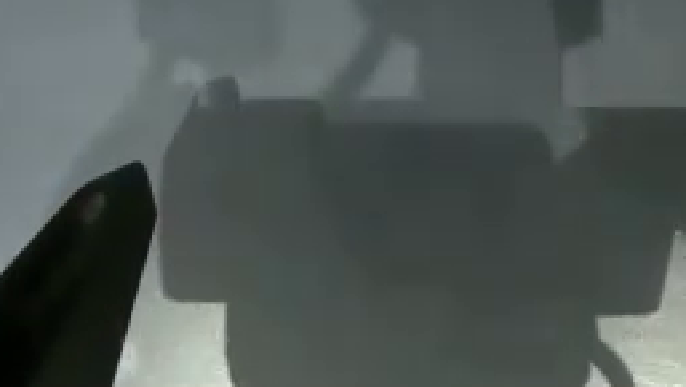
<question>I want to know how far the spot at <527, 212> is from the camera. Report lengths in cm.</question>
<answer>Its depth is about 16.2 centimeters.</answer>
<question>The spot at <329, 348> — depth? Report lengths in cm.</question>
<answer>Its depth is about 16.4 centimeters.</answer>
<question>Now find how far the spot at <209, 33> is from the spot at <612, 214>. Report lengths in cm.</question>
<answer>My estimate is 8.2 centimeters.</answer>
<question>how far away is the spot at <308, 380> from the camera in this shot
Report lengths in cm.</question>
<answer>Around 16.5 centimeters.</answer>
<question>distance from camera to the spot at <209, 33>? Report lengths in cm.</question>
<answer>Maybe 16.6 centimeters.</answer>
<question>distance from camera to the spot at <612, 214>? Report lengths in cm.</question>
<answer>That's 16.0 centimeters.</answer>
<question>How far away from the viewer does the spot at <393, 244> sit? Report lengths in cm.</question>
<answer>Maybe 16.3 centimeters.</answer>
